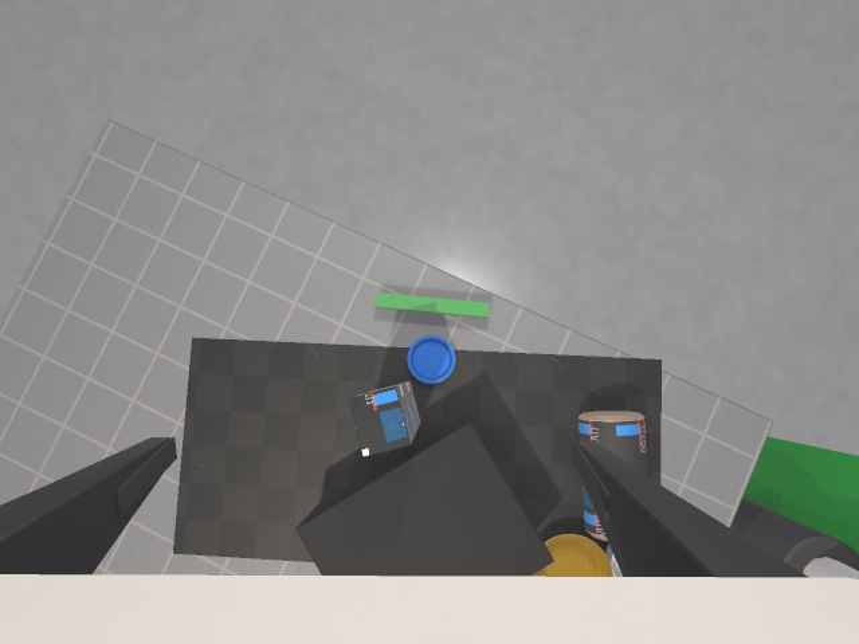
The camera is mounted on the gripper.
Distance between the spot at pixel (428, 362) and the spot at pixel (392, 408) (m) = 0.173
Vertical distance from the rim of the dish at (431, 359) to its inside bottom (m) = 0.007
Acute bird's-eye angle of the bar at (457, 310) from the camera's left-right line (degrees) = 6
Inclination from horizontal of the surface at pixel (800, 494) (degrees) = 90
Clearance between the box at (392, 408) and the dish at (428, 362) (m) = 0.007
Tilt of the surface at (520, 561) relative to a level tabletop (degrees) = 0
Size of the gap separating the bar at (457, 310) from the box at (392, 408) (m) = 0.079
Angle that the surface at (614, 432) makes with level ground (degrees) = 14
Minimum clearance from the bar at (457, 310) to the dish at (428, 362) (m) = 0.025
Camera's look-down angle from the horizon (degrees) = 85
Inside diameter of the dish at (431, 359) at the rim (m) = 0.047
